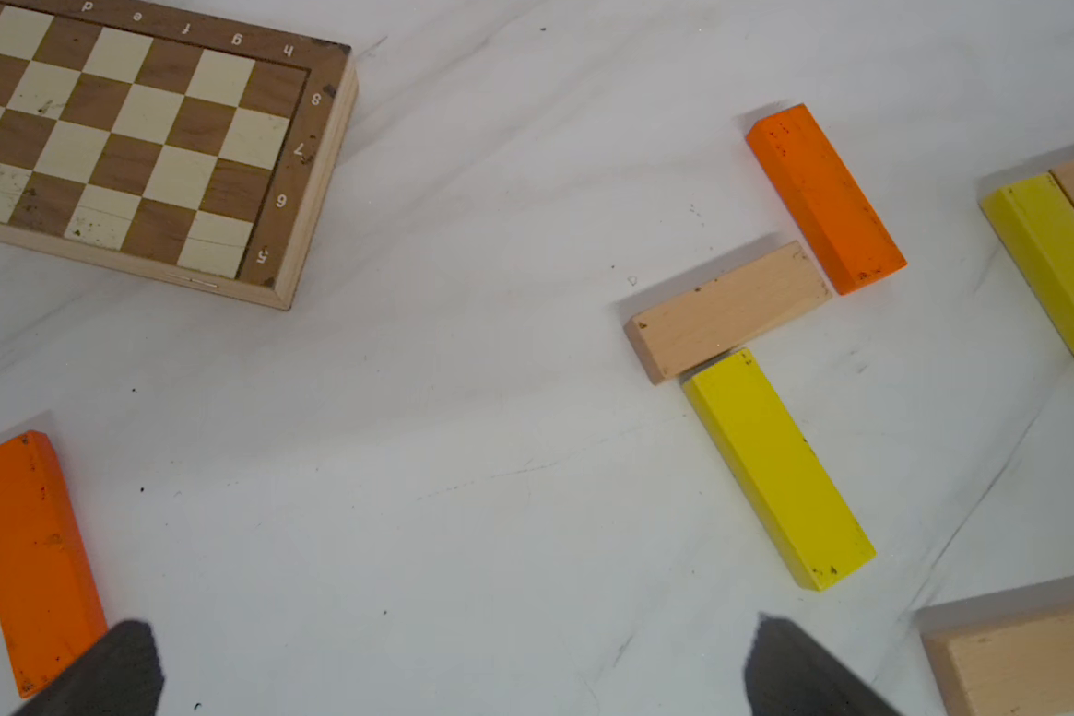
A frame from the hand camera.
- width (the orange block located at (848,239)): 0.032 m.
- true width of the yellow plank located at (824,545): 0.032 m.
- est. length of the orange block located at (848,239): 0.088 m.
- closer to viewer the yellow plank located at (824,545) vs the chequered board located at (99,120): The yellow plank.
